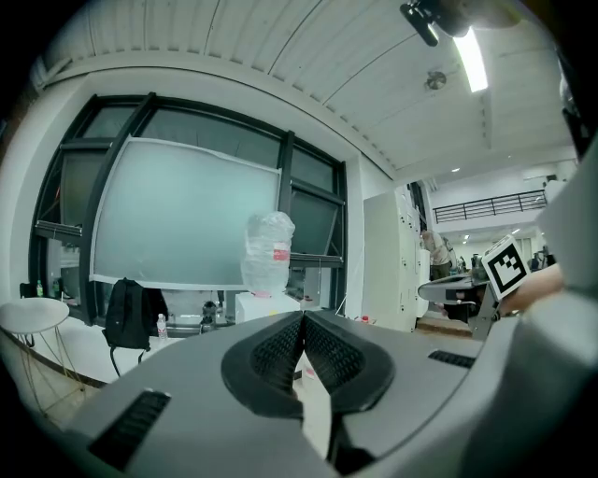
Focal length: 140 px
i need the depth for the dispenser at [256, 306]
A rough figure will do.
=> About 61 centimeters
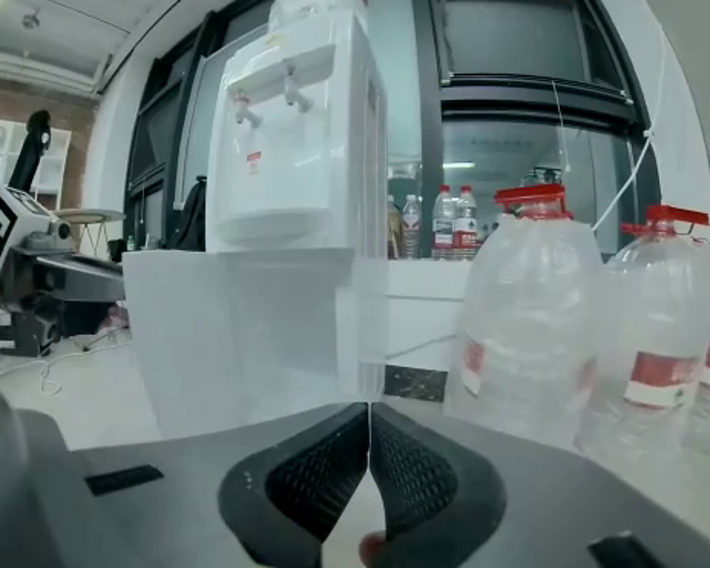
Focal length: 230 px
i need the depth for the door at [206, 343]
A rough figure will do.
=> About 37 centimeters
